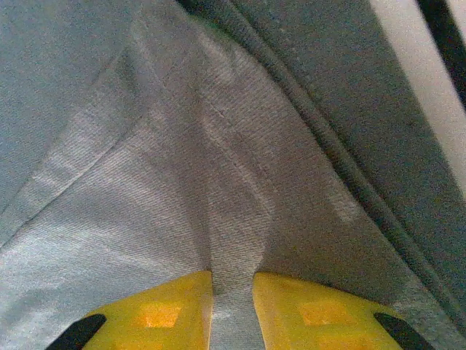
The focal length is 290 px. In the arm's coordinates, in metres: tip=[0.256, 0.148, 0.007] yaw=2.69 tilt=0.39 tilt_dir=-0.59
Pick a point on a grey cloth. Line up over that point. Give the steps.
Grey cloth: pixel (186, 168)
Spot straight below the gripper: (239, 284)
Gap right in the image ≈ -0.014 m
Gap up in the image ≈ 0.040 m
Image right, in the arm's axes = (cos(yaw), sin(yaw)) = (cos(2.69), sin(2.69)) = (-0.900, 0.436)
Image up, in the arm's axes = (-sin(yaw), cos(yaw)) = (-0.436, -0.900)
Move = gap right × image right + gap up × image up = -0.014 × (-0.900, 0.436) + 0.040 × (-0.436, -0.900) = (-0.005, -0.042) m
Target = tip + move = (0.256, 0.148) + (-0.005, -0.042) = (0.251, 0.106) m
Length of the move = √((-0.005)² + (-0.042)²) = 0.042 m
Already lined up (within 0.02 m)? 0.042 ≥ 0.02, so no
